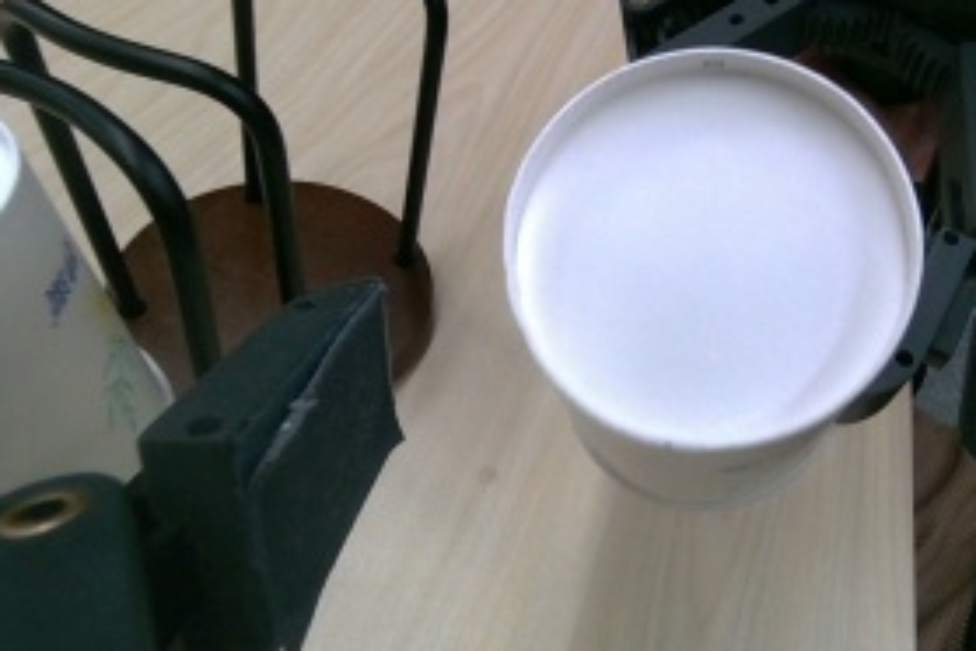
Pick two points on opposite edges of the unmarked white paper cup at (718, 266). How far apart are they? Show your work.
Real size ≈ 5.1 cm
Opposite edges: (543, 362), (899, 168)
Size in pixels = √((899 − 543)² + (362 − 168)²) = 405 px
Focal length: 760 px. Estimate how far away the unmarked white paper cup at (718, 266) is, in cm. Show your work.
Depth = focal length × real size ÷ size in pixels = 760 × 5.1 ÷ 405 = 9.6 cm
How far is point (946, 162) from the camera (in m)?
0.160
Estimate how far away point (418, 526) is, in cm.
23.3
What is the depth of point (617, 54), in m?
0.447
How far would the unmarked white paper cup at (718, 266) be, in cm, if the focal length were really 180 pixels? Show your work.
Depth = focal length × real size ÷ size in pixels = 180 × 5.1 ÷ 405 = 2.3 cm
